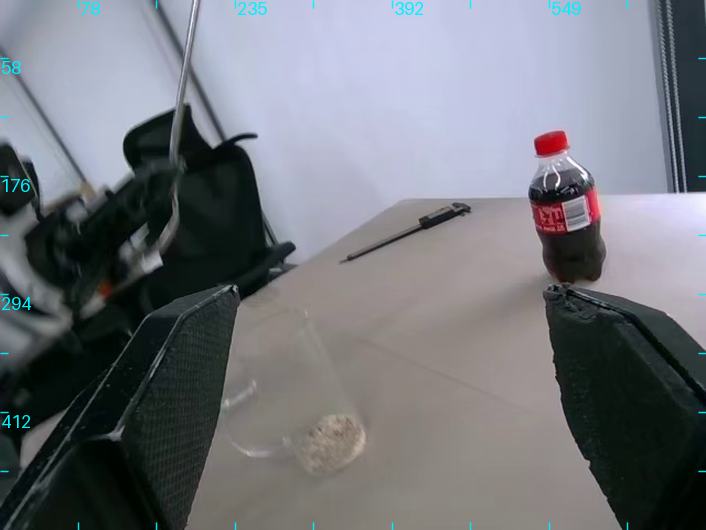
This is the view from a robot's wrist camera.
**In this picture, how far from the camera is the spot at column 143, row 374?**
2.4 inches

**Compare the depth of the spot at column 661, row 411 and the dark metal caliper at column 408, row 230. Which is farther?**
the dark metal caliper at column 408, row 230

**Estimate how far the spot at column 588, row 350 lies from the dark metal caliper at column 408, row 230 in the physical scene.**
26.2 inches

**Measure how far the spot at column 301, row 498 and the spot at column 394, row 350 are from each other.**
6.7 inches

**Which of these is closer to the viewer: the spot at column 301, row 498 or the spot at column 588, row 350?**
the spot at column 588, row 350

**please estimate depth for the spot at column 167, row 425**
2.5 inches

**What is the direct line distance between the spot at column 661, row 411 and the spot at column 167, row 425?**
2.8 inches

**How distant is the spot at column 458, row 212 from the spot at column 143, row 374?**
27.6 inches

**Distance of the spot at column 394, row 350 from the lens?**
17.6 inches

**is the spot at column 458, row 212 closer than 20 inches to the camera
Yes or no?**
no

